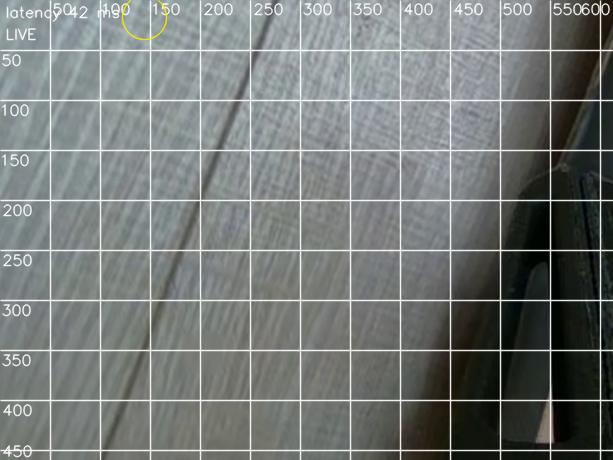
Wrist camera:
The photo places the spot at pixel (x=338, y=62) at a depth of 15.7 cm.
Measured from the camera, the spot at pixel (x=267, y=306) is 16.0 cm away.
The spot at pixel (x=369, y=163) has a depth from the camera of 16.2 cm.
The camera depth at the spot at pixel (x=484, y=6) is 16.4 cm.
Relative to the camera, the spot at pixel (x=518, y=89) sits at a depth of 16.8 cm.
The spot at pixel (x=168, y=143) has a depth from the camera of 15.2 cm.
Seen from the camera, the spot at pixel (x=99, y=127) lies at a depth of 14.8 cm.
